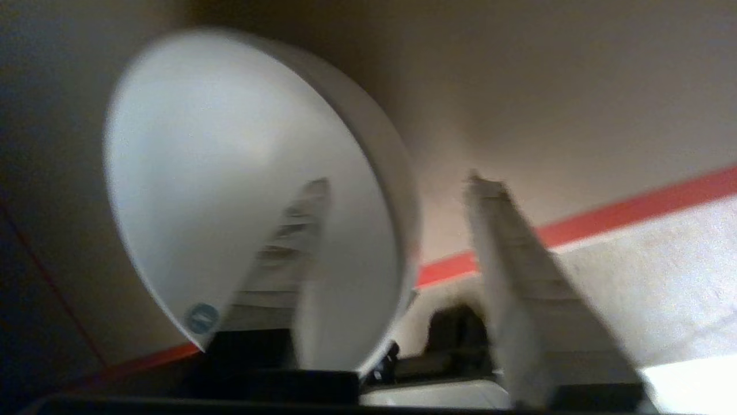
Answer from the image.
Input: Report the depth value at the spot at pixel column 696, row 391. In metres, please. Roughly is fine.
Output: ~0.58 metres.
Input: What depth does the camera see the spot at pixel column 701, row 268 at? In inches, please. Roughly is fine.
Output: ~21 inches.
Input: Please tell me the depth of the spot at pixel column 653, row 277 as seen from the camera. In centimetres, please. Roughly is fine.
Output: ~56 centimetres.
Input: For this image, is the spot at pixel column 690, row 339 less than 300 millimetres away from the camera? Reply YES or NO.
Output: NO.
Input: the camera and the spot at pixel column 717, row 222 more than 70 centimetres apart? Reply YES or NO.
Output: NO.
